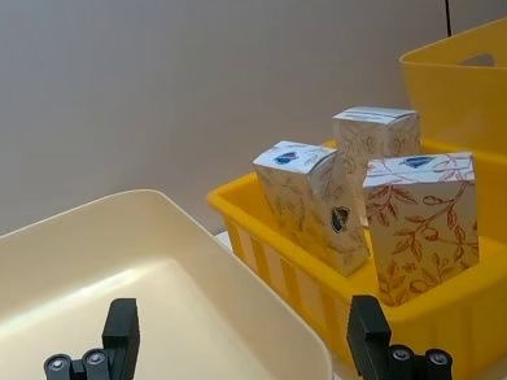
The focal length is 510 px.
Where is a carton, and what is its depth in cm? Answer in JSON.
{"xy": [419, 196], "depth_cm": 28.9}
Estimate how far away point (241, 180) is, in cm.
44.9
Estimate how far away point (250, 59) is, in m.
0.49
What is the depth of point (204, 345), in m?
0.37
